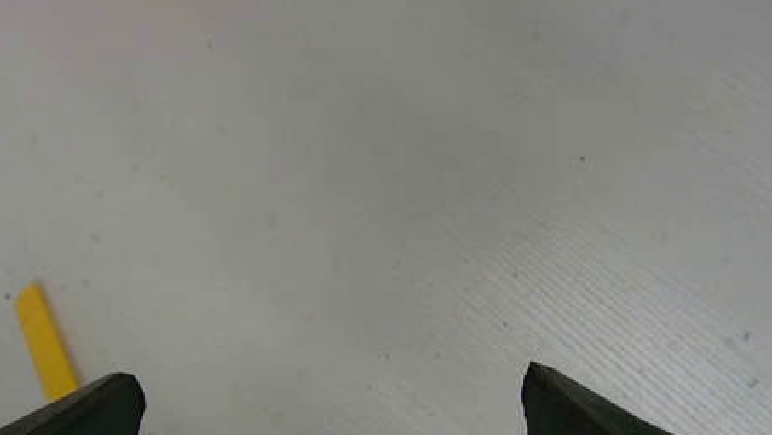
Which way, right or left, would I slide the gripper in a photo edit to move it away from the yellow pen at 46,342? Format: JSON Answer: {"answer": "right"}
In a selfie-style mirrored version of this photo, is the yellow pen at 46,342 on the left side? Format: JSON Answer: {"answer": "no"}
